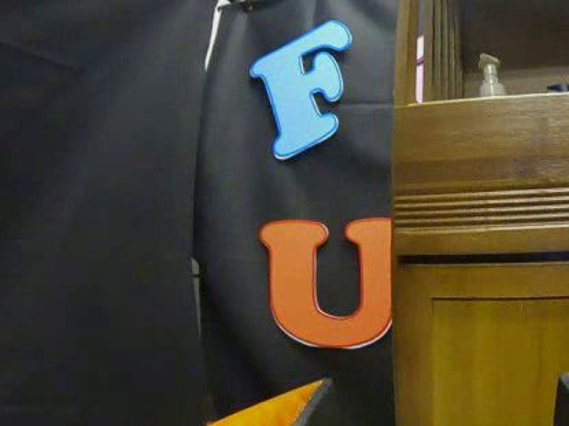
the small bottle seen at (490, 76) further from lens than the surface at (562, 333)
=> Yes
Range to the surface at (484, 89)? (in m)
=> 0.657 m from the camera.
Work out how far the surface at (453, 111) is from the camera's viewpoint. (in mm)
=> The depth is 340 mm.
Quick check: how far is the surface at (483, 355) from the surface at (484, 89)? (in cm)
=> Looks like 54.4 cm.
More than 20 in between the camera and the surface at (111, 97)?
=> Yes
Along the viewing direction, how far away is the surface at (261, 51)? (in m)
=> It's about 1.042 m away.
